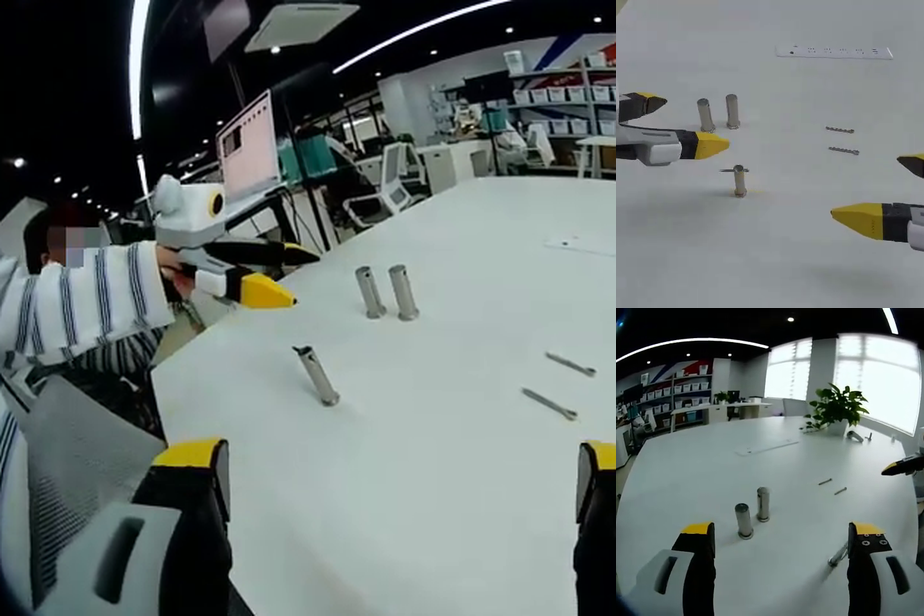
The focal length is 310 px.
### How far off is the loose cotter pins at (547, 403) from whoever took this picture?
0.175 m

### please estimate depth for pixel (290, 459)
0.246 m

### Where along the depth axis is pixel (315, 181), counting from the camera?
1.880 m

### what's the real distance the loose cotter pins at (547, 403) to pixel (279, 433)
0.236 m

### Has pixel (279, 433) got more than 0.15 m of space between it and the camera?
yes

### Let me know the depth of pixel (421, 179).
3.391 m

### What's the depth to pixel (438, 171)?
3.123 m

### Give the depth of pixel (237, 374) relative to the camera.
0.400 m

